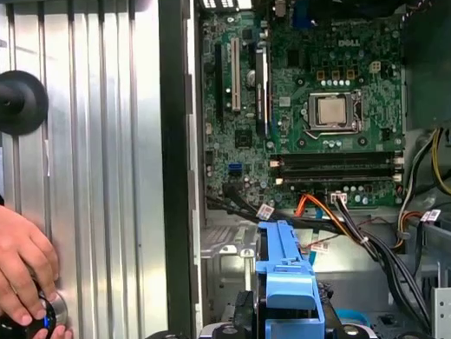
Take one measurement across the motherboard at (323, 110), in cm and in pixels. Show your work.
True size ≈ 24.5 cm
Edge pixels: (203, 110), (402, 110)
Apparent size = 402 − 203 = 199 px
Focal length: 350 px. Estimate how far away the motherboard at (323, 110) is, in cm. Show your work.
Distance from the camera = focal length × true size ÷ apparent size = 350 × 24.5 ÷ 199 = 43.1 cm
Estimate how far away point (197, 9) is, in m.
0.40
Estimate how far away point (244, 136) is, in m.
0.42
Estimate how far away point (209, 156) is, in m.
0.41
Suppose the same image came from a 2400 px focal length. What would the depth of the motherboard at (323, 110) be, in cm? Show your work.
Distance from the camera = focal length × true size ÷ apparent size = 2400 × 24.5 ÷ 199 = 295.5 cm
